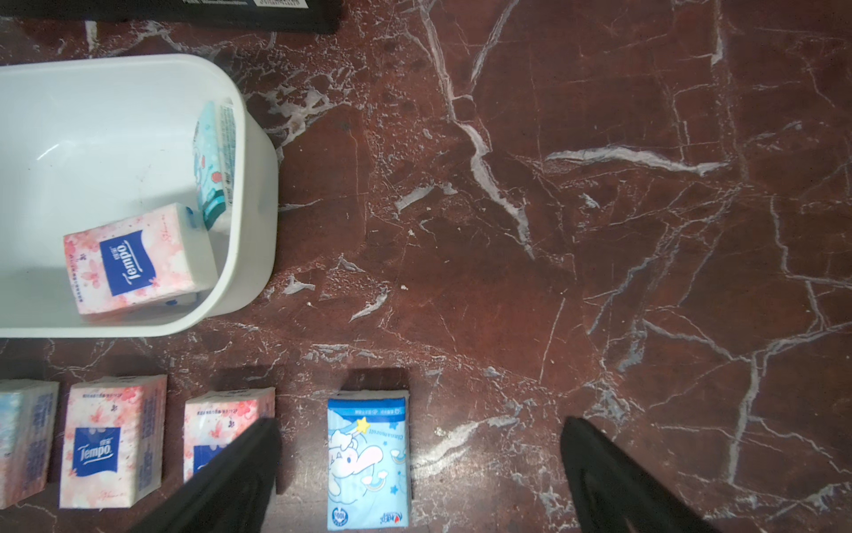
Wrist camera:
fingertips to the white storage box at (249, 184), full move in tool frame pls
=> Left 10.7 cm, then up 4.5 cm, then forward 12.3 cm
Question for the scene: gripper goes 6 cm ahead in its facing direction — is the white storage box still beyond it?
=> Yes
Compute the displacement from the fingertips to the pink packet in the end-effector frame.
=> Left 17.7 cm, then up 0.5 cm, then forward 10.0 cm
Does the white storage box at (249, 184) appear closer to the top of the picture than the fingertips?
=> Yes
